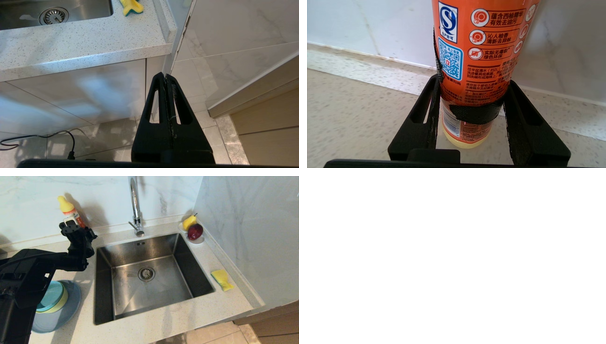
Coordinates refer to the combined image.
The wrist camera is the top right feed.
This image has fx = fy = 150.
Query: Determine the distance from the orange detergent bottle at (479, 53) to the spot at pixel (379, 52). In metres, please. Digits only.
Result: 0.158
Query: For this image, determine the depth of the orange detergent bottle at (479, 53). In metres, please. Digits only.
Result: 0.078
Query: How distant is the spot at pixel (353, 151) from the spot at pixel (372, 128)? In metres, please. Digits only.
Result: 0.026
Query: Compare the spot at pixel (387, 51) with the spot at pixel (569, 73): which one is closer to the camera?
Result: spot at pixel (569, 73)
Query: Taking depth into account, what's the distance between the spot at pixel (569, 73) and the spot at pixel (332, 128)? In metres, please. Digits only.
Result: 0.255
